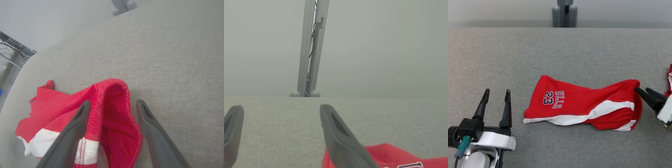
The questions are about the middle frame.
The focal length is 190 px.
distance from camera to the spot at pixel (x=350, y=80) ... 783 mm
3D distance between the spot at pixel (x=314, y=80) and the spot at pixel (x=350, y=80) ... 140 mm
the spot at pixel (x=359, y=57) to the spot at pixel (x=393, y=153) straight line ... 555 mm
less depth (the spot at pixel (x=229, y=80) vs the spot at pixel (x=393, y=153)) ... the spot at pixel (x=393, y=153)
the spot at pixel (x=388, y=60) depth from viewpoint ... 793 mm
the spot at pixel (x=444, y=124) observed depth ... 401 mm
the spot at pixel (x=388, y=60) to the spot at pixel (x=444, y=124) straight line ... 423 mm
measured depth of the spot at pixel (x=314, y=80) ... 742 mm
